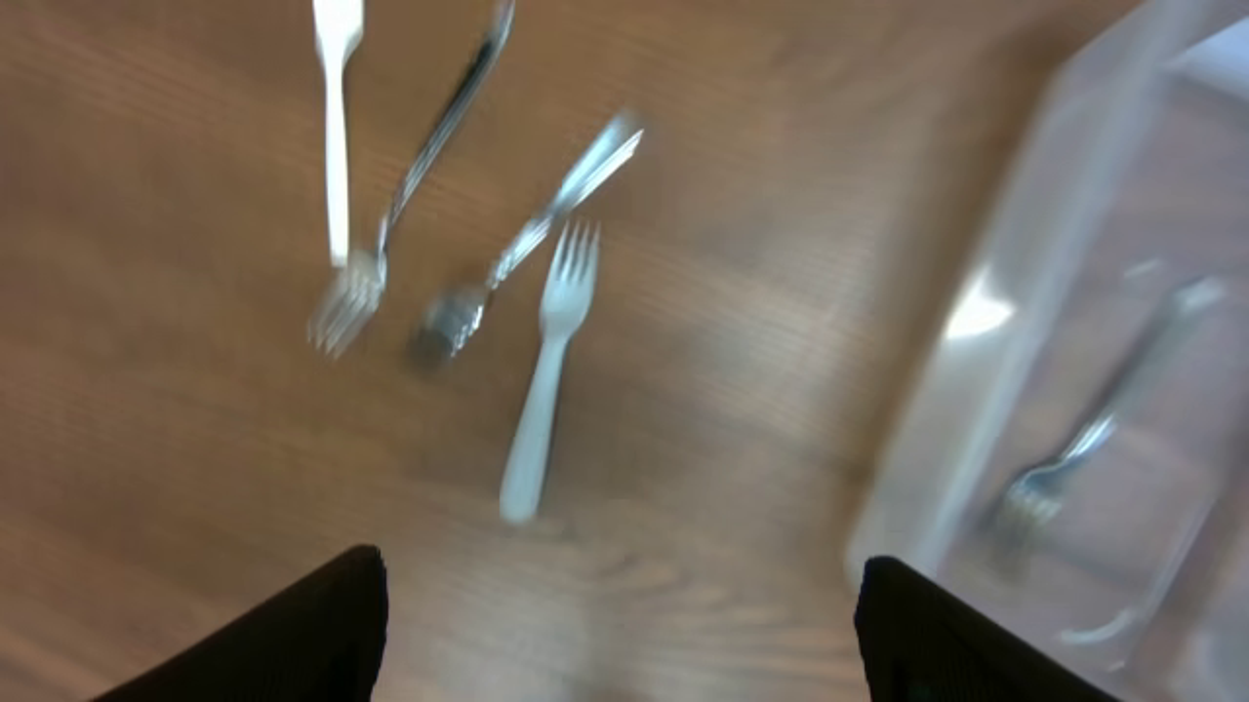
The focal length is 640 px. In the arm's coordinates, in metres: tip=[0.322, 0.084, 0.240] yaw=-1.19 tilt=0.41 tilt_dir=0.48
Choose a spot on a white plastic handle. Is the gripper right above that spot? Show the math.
White plastic handle: pixel (531, 445)
Spot straight below the gripper: (642, 393)
Offset right in the picture ≈ -0.059 m
Offset up in the picture ≈ -0.030 m
Picture right, in the arm's axes = (cos(yaw), sin(yaw)) = (cos(-1.19), sin(-1.19)) = (0.372, -0.928)
Picture up, in the arm's axes = (-sin(yaw), cos(yaw)) = (0.928, 0.372)
Move = offset right × picture right + offset up × picture up = -0.059 × (0.372, -0.928) + (-0.030) × (0.928, 0.372) = (-0.050, 0.044) m
New position = tip + move = (0.322, 0.084) + (-0.050, 0.044) = (0.272, 0.128) m
Length of the move = √((-0.050)² + 0.044²) = 0.067 m
Lined up (within 0.02 m)? 0.067 ≥ 0.02, so no
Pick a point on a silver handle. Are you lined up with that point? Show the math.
Silver handle: pixel (613, 147)
Spot straight below the gripper: (642, 393)
Offset right in the picture ≈ -0.017 m
Offset up in the picture ≈ 0.130 m
Picture right, in the arm's axes = (cos(yaw), sin(yaw)) = (cos(-1.19), sin(-1.19)) = (0.372, -0.928)
Picture up, in the arm's axes = (-sin(yaw), cos(yaw)) = (0.928, 0.372)
Move = offset right × picture right + offset up × picture up = -0.017 × (0.372, -0.928) + 0.130 × (0.928, 0.372) = (0.114, 0.064) m
New position = tip + move = (0.322, 0.084) + (0.114, 0.064) = (0.436, 0.148) m
Length of the move = √(0.114² + 0.064²) = 0.131 m
Lined up (within 0.02 m)? 0.131 ≥ 0.02, so no
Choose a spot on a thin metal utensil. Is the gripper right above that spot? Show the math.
Thin metal utensil: pixel (453, 314)
Spot straight below the gripper: (642, 393)
Offset right in the picture ≈ -0.102 m
Offset up in the picture ≈ 0.040 m
Picture right, in the arm's axes = (cos(yaw), sin(yaw)) = (cos(-1.19), sin(-1.19)) = (0.372, -0.928)
Picture up, in the arm's axes = (-sin(yaw), cos(yaw)) = (0.928, 0.372)
Move = offset right × picture right + offset up × picture up = -0.102 × (0.372, -0.928) + 0.040 × (0.928, 0.372) = (-0.001, 0.110) m
New position = tip + move = (0.322, 0.084) + (-0.001, 0.110) = (0.321, 0.194) m
Length of the move = √((-0.001)² + 0.110²) = 0.110 m
Lined up (within 0.02 m)? 0.110 ≥ 0.02, so no
